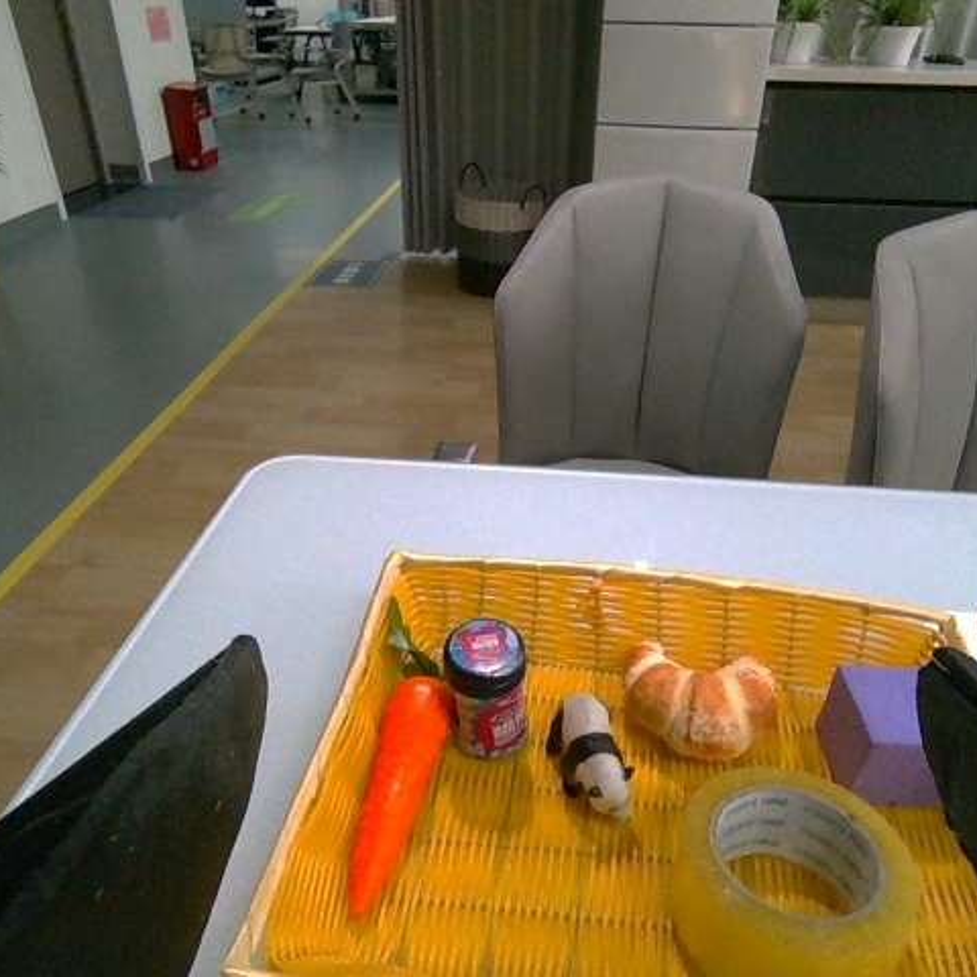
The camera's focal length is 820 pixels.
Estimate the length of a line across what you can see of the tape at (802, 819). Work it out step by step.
Physical span ≈ 11.5 cm
Edge pixels: (672, 872), (918, 872)
Span in pixels = 918 - 672 = 246 px
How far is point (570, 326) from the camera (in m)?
1.07
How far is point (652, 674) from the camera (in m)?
0.50
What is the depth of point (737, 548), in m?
0.72
